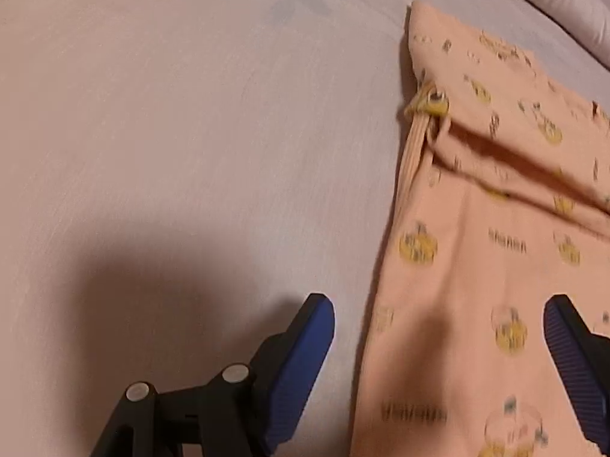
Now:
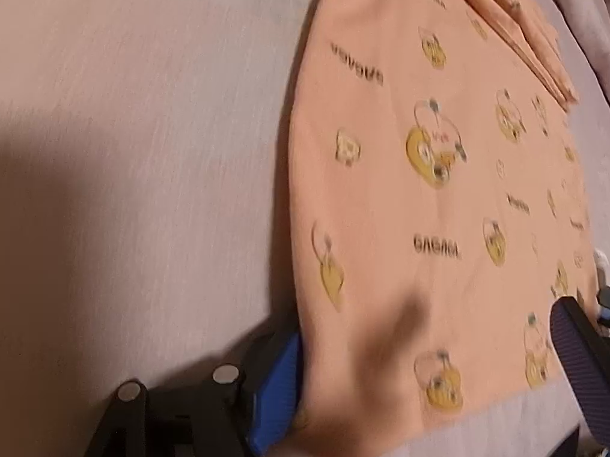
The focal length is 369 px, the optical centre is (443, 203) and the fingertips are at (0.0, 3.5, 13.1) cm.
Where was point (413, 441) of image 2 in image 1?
out of view
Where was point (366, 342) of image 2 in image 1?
out of view
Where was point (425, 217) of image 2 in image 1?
out of view
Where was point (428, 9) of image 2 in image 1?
[504, 268]
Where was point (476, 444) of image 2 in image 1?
out of view
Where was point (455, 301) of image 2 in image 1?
out of view
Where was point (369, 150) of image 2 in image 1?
out of view
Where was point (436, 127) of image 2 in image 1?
[513, 425]
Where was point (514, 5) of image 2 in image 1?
[608, 199]
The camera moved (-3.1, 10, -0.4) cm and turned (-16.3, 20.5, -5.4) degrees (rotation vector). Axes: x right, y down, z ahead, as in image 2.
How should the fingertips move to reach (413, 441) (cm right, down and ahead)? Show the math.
Match in image 1: out of view, so can't triangulate
Estimated depth ≈ 12.8 cm
Right of the camera ≈ -1.2 cm
Down from the camera ≈ 9.7 cm
Offset = (right, down, depth) − fingertips = (-1.2, 9.7, 12.8) − (0.0, 3.5, 13.1) = (-1.2, 6.2, -0.3) cm
Would the fingertips close on that exact spot? no
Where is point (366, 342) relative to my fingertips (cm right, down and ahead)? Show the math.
Match in image 1: out of view, so can't triangulate
Estimated depth ≈ 11.6 cm
Right of the camera ≈ -2.6 cm
Down from the camera ≈ 4.7 cm
Offset = (right, down, depth) − fingertips = (-2.6, 4.7, 11.6) − (0.0, 3.5, 13.1) = (-2.6, 1.2, -1.5) cm
Would the fingertips close on that exact spot? maybe
